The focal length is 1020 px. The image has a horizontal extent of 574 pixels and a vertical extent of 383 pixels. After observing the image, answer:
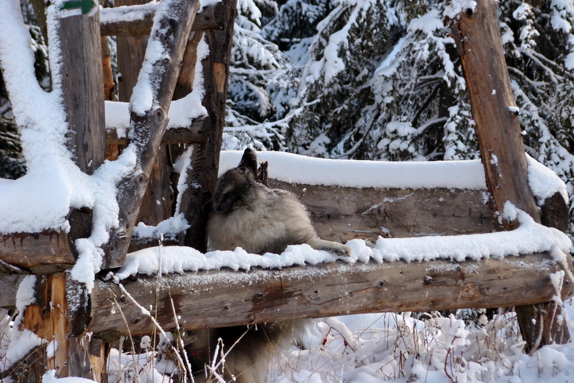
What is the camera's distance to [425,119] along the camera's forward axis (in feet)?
67.1

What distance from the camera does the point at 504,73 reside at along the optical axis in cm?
789

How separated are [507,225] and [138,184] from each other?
3713 mm

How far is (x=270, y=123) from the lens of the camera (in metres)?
19.4

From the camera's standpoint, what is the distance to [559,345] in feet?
23.0

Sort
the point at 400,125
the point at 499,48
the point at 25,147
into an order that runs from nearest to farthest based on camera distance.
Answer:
the point at 25,147, the point at 499,48, the point at 400,125

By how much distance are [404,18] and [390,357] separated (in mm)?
12884

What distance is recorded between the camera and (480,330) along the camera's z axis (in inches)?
296

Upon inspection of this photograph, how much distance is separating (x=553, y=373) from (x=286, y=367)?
1828mm

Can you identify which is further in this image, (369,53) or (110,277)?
(369,53)

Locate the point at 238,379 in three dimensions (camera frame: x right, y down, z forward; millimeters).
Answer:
(-272, 1046, 5695)

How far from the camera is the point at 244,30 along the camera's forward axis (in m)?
19.5

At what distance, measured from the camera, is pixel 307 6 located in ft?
78.2

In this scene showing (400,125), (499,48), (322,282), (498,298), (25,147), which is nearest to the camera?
(25,147)

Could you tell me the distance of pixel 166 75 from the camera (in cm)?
525

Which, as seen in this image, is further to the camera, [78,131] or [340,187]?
[340,187]

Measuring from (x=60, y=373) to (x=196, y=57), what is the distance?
4.10 m

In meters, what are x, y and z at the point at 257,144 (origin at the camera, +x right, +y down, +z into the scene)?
(-0.52, -0.85, 18.45)

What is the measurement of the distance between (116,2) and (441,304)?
582 centimetres

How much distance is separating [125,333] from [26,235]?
860mm

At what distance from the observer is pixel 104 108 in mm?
4797

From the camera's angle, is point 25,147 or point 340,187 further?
point 340,187

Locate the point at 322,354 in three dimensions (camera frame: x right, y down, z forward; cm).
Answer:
(26, 121, 761)
